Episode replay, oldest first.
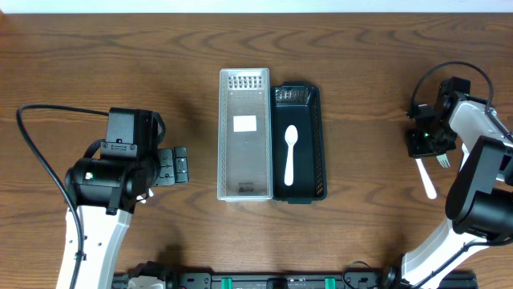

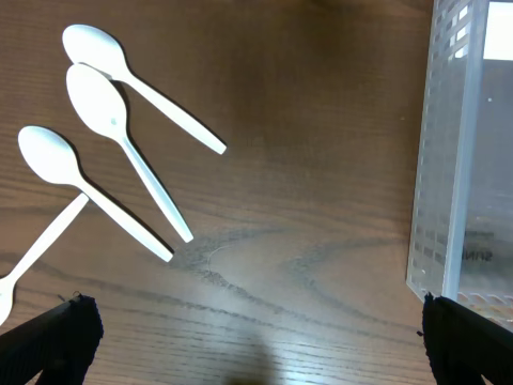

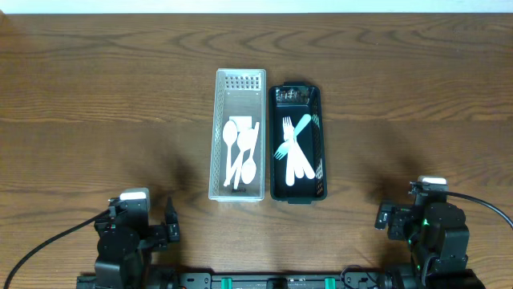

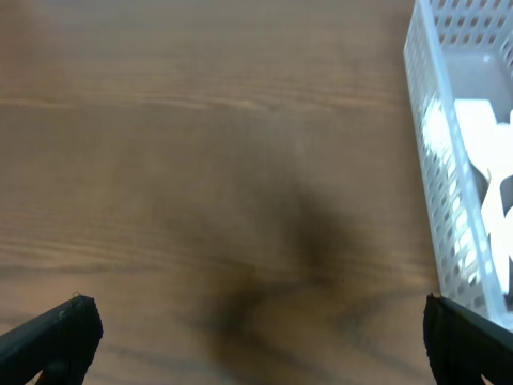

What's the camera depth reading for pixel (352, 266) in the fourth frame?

approximately 275 mm

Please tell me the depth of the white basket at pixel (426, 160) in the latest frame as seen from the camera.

approximately 304 mm

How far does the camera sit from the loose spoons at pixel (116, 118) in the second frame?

approximately 285 mm

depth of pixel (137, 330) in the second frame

approximately 298 mm

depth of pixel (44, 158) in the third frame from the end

approximately 291 mm

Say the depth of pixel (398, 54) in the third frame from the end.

approximately 280 mm

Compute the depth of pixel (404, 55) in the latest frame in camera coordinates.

approximately 394 mm

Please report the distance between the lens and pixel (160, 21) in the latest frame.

approximately 469 mm

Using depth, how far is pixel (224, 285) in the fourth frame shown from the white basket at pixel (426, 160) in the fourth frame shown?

approximately 203 mm

